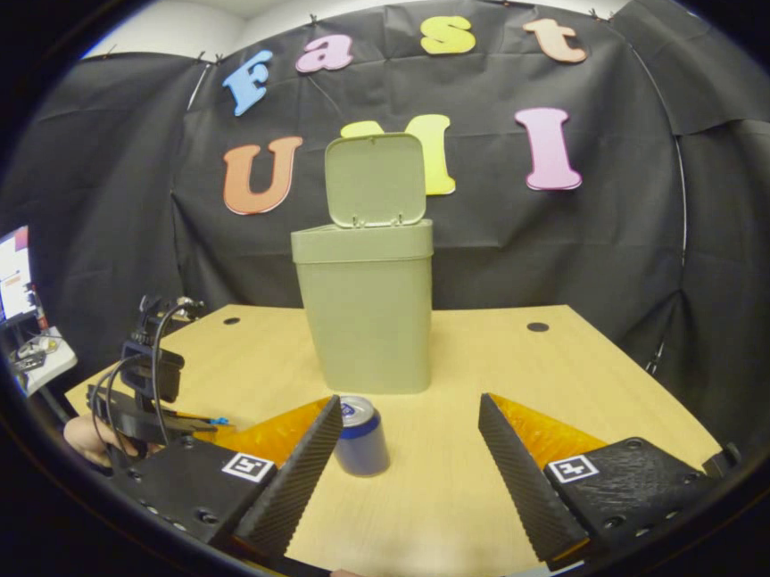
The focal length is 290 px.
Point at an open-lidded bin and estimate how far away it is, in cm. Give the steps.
Location: (368, 302)
Opposite edges: (294, 263), (431, 263)
Apparent size = 431 - 294 = 137 px
Real size ~ 19.2 cm
Distance from the camera = focal length * real size / apparent size = 290 * 19.2 / 137 = 40.6 cm
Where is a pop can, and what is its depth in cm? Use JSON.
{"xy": [361, 435], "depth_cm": 22.8}
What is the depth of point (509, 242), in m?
0.780
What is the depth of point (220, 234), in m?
0.845
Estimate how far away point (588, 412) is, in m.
0.323
